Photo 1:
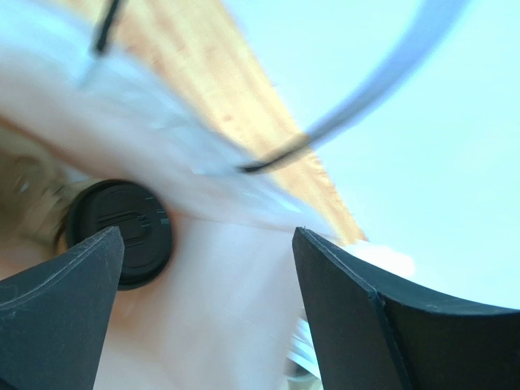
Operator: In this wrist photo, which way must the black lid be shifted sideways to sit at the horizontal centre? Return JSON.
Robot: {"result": "right"}
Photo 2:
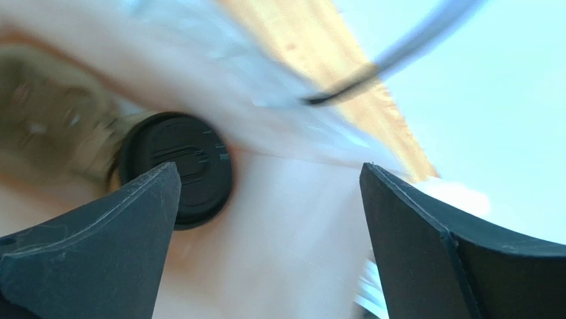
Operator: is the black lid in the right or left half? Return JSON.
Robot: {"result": "left"}
